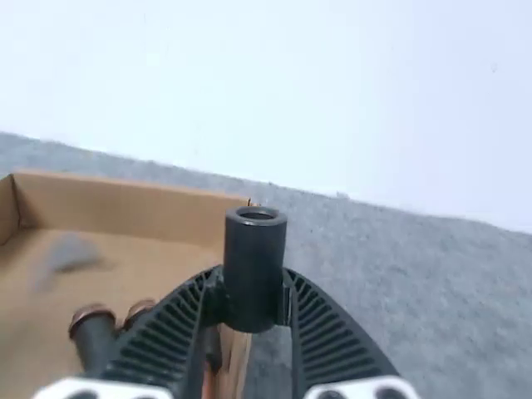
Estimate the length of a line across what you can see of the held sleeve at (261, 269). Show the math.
True span ≈ 1.8 cm
Endpoints: (223, 268), (282, 270)
Span in the image = sqrt((282 - 223)^2 + (270 - 268)^2) = 59 px
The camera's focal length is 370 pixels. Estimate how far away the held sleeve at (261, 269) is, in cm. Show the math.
Depth = focal length * true span / span in the image = 370 * 1.8 / 59 = 11.3 cm
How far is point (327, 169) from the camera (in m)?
0.354
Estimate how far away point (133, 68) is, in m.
0.349
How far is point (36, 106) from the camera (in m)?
0.389
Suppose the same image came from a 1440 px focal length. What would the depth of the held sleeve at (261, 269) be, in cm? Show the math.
Depth = focal length * true span / span in the image = 1440 * 1.8 / 59 = 43.9 cm
